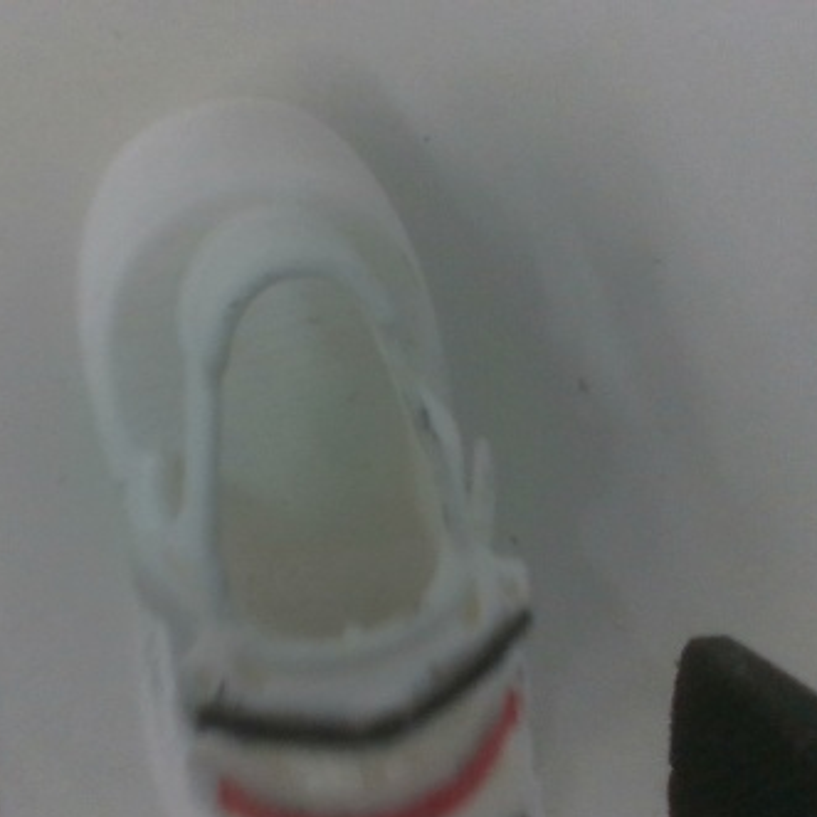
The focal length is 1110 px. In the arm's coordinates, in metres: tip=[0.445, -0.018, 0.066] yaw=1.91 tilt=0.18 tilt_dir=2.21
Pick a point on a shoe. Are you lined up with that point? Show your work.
Shoe: at (309, 494)
Spot straight below the gripper: (276, 544)
Error right in the image: about 0.005 m
Error up in the image: about 0.007 m
Image right, in the arm's axes = (cos(yaw), sin(yaw)) = (cos(1.91), sin(1.91)) = (-0.333, 0.943)
Image up, in the arm's axes = (-sin(yaw), cos(yaw)) = (-0.943, -0.333)
Move = error right * image right + error up * image up = 0.005 * (-0.333, 0.943) + 0.007 * (-0.943, -0.333) = (-0.008, 0.002) m
New position = tip + move = (0.445, -0.018) + (-0.008, 0.002) = (0.437, -0.016) m
Distance to move = sqrt((-0.008)^2 + 0.002^2) = 0.008 m
Lined up (within 0.02 m)? 0.008 < 0.02, so yes
